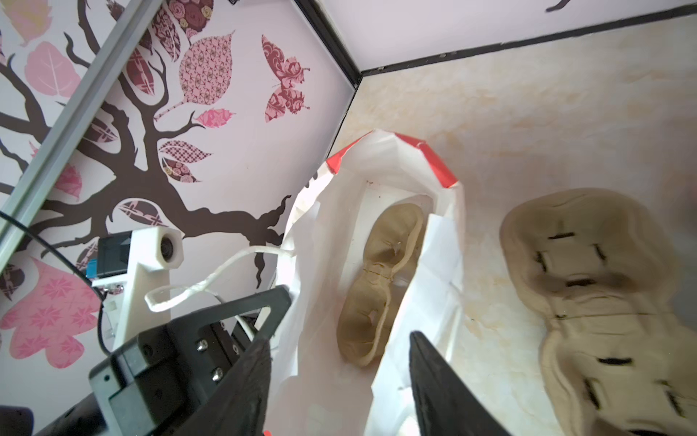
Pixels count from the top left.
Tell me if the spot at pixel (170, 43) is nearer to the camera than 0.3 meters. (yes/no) No.
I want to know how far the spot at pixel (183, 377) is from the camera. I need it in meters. Looks like 0.159 meters.
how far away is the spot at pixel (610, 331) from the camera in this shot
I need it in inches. It's 7.4 inches away.
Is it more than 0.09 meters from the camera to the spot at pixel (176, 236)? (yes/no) Yes.
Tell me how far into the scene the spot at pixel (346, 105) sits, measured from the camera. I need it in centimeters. The spot at pixel (346, 105) sits about 76.9 centimeters away.
